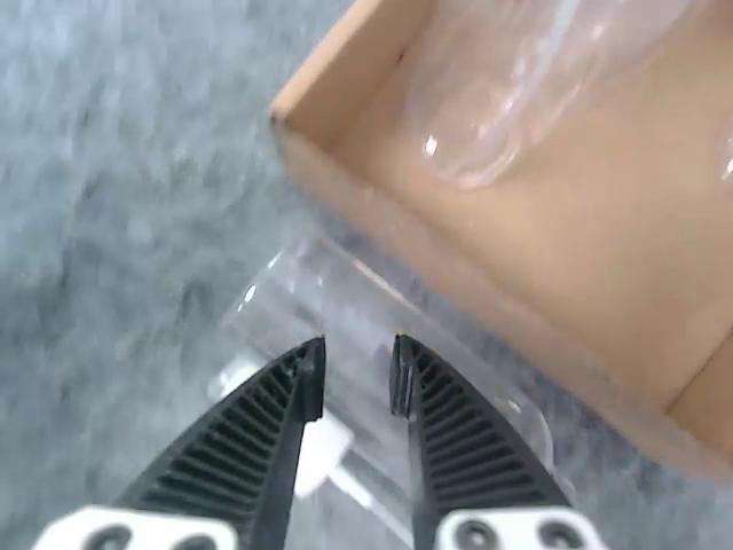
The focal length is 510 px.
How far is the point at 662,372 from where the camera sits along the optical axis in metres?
0.18

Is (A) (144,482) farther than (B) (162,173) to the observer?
No

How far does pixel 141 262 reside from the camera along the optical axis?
0.16 metres

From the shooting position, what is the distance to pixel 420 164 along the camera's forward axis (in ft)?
0.58

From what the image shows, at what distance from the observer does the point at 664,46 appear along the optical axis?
0.19 metres

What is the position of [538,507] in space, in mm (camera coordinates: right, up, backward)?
(25, -36, -81)

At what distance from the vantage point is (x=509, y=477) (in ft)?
0.29

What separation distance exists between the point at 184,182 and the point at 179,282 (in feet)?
0.10

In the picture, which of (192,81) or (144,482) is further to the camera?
(192,81)

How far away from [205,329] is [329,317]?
0.04 metres

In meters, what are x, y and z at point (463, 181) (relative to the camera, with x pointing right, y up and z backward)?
(0.030, 0.032, -0.177)

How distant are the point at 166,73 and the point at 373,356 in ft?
0.37

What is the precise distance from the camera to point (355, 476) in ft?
0.54

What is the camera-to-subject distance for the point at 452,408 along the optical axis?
0.347 feet

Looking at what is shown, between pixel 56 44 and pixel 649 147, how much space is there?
203 mm

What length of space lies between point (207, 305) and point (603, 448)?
139 mm

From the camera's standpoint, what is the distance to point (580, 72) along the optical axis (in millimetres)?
183

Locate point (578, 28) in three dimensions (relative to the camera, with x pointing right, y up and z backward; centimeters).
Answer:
(7.1, 8.8, -18.4)

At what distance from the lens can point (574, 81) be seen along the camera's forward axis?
0.18 metres

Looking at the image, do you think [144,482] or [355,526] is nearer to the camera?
[144,482]

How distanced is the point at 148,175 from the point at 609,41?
0.543 ft
